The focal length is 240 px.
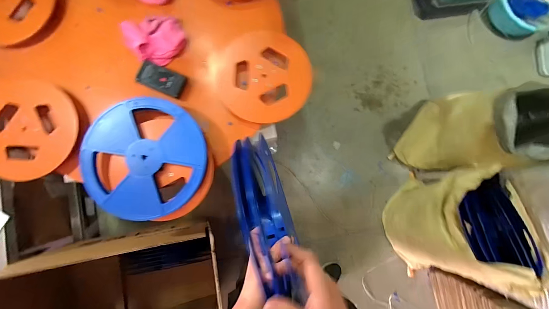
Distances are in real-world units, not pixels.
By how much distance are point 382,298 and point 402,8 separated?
143.8 centimetres

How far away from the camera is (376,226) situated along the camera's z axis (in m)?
1.163

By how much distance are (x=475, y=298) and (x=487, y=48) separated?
4.019ft

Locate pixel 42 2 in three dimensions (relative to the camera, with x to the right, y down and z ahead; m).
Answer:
(-0.668, -0.435, 0.690)

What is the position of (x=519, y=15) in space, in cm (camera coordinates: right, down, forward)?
(118.1, -66.6, 115.7)

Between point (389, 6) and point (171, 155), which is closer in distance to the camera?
point (171, 155)

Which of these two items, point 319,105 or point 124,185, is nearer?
point 124,185

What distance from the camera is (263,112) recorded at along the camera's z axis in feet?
2.305

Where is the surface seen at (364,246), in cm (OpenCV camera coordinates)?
(43.2, 44.2, 115.6)

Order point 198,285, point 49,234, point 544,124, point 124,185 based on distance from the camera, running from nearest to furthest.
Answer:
point 124,185, point 544,124, point 49,234, point 198,285

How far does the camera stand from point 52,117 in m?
0.657

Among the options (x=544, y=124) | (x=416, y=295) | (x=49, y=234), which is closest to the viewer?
(x=544, y=124)

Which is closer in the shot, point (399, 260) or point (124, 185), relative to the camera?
point (124, 185)

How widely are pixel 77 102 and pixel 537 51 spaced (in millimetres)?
2026

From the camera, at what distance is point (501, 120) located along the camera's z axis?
71.1 centimetres

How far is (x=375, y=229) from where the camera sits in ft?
3.808

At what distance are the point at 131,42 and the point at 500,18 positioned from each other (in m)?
1.659

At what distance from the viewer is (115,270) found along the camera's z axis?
0.964 meters

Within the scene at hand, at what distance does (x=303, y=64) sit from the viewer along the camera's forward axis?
67.6 centimetres

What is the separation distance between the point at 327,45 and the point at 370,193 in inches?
30.35

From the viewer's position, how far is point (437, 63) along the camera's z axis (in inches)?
57.62

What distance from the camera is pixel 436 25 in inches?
54.69

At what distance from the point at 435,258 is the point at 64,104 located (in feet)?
4.124
